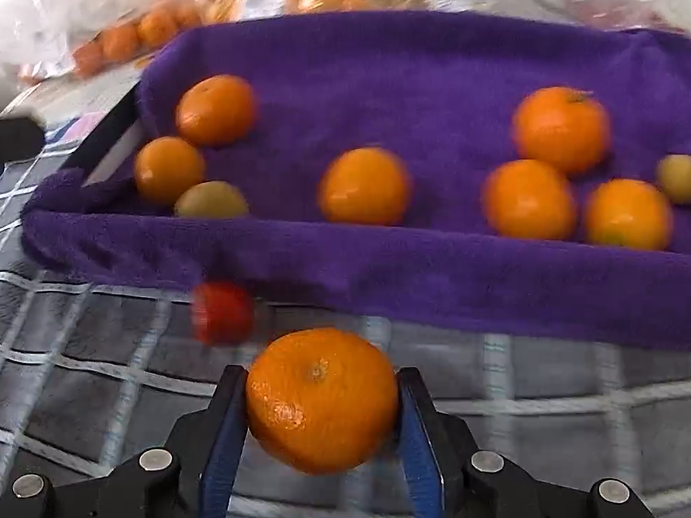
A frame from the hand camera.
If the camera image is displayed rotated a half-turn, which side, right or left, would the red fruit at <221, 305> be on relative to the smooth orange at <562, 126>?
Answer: right
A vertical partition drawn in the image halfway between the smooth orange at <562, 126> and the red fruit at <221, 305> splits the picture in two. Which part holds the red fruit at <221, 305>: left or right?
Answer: left
